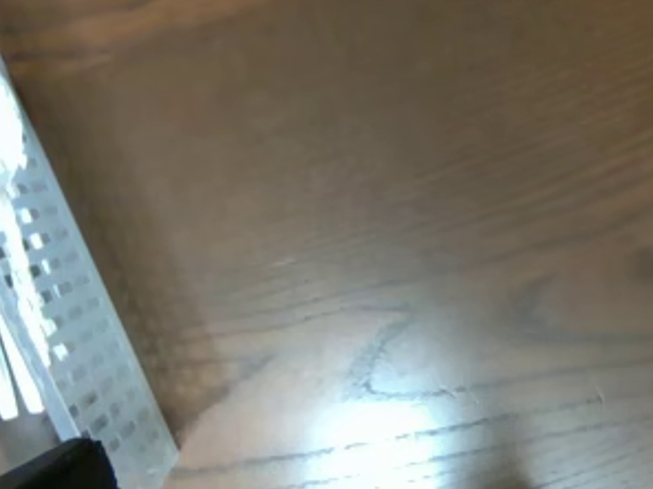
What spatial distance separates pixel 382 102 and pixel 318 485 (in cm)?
22.5

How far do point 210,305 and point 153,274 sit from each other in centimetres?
3.6

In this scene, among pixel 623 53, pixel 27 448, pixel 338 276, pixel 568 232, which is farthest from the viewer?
pixel 27 448

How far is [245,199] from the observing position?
40.2 centimetres

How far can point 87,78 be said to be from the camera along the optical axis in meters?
0.408

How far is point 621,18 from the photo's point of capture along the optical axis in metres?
0.343

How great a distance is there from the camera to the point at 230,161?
400 millimetres

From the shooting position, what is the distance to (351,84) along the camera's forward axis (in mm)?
378

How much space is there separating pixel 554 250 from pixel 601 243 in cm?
2.5

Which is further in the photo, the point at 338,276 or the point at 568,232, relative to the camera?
the point at 338,276

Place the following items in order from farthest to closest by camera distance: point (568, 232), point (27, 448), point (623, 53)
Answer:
point (27, 448)
point (568, 232)
point (623, 53)

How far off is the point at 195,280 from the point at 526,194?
7.47 inches

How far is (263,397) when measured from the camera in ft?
1.388

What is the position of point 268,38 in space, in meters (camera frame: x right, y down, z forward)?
(-0.029, -0.108, 0.383)

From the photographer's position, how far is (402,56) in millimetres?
370

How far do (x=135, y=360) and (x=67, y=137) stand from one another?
130mm

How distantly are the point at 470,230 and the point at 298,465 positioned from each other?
172mm

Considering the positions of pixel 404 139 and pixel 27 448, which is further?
pixel 27 448

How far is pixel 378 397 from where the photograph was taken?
409mm

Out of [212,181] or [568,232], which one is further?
[212,181]

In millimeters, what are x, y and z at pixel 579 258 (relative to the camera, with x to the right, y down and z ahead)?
(136, 8, 370)

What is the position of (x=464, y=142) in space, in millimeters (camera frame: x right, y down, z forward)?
(73, -54, 372)

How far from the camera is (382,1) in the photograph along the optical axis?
0.367 meters
